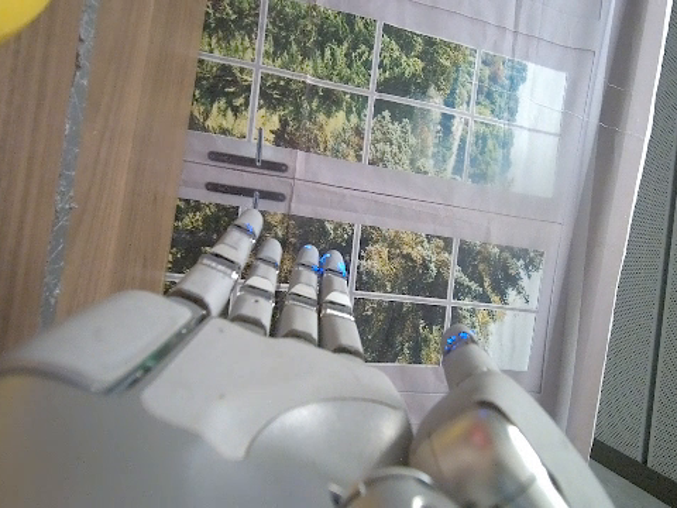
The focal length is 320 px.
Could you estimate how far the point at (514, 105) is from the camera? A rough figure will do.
616 millimeters.
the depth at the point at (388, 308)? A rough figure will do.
578 millimeters.
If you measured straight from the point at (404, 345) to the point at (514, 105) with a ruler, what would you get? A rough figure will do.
479 millimeters.
